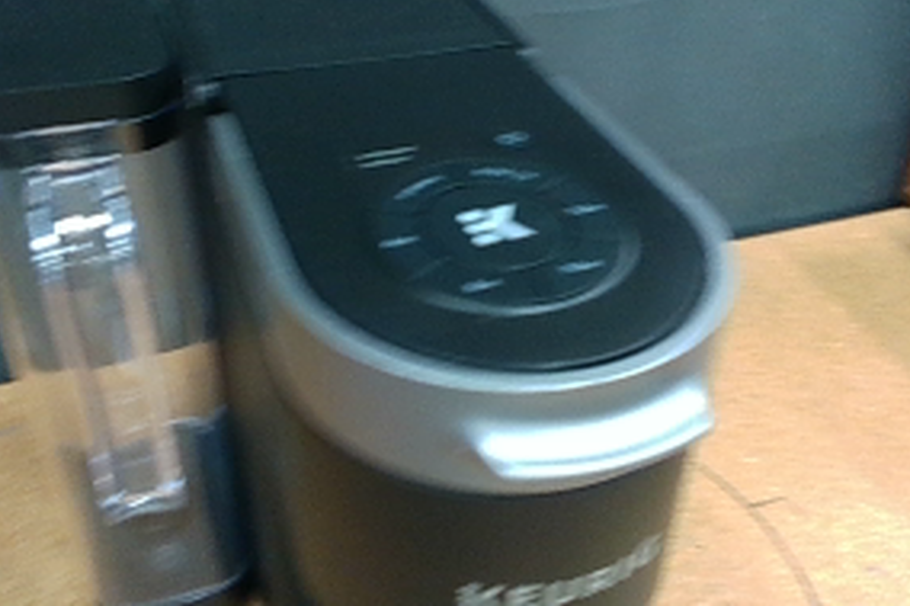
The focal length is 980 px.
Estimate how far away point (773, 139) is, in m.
0.799
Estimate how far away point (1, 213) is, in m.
0.328
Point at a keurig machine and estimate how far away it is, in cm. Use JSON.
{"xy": [475, 293], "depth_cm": 23.1}
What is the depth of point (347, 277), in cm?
23.6
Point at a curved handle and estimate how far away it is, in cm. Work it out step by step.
Position in the image: (84, 229)
Opposite edges: (51, 348), (155, 328)
Size in pixels = √((155 − 51)² + (348 − 328)²) = 106 px
Physical size ≈ 3.7 cm
Depth = focal length × physical size / size in pixels = 980 × 3.7 / 106 = 34.2 cm
